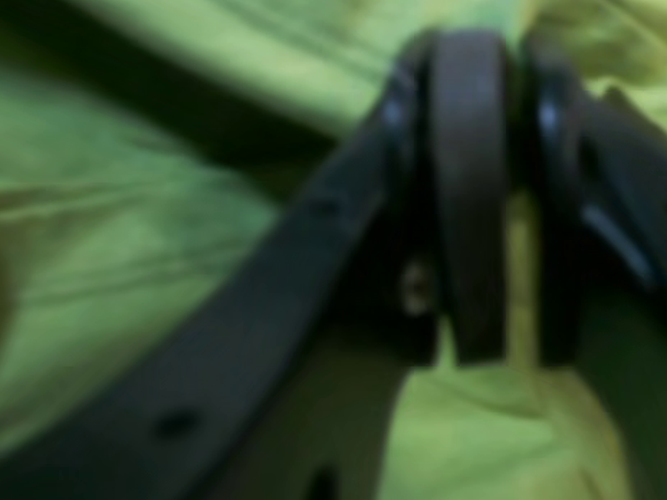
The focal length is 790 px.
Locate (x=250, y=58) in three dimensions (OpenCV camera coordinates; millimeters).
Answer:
(-15, -36, 151)

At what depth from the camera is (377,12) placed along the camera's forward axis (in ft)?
0.479

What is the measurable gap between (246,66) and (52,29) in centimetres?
4.3

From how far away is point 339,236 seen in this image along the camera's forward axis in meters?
0.082

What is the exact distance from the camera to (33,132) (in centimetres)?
16.6

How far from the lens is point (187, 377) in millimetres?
67

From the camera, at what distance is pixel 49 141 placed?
166 mm

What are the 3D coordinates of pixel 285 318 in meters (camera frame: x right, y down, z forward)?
(-0.004, 0.006, 0.072)

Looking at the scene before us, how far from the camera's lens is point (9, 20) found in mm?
169

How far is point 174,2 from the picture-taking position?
0.505 feet

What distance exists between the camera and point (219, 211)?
160 millimetres

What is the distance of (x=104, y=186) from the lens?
16.3 centimetres

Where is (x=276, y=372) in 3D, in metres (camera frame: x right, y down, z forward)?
(-0.004, 0.009, 0.066)
